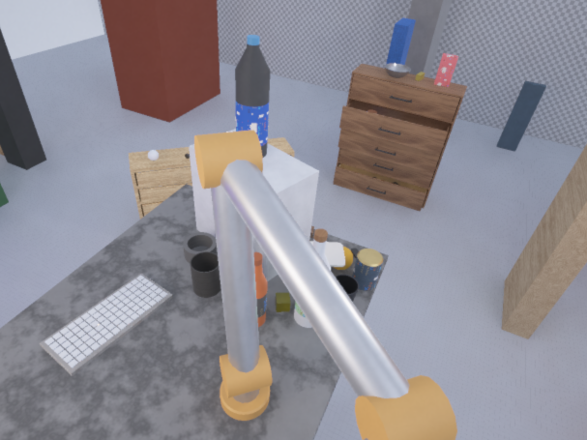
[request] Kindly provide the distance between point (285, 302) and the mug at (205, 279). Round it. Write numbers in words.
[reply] twenty-two centimetres
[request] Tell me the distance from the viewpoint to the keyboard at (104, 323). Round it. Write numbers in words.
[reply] one hundred one centimetres
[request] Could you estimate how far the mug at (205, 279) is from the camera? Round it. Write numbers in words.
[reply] one hundred seven centimetres
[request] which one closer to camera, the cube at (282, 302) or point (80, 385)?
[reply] point (80, 385)
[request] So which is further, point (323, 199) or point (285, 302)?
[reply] point (323, 199)
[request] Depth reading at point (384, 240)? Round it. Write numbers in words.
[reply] two hundred sixty-two centimetres
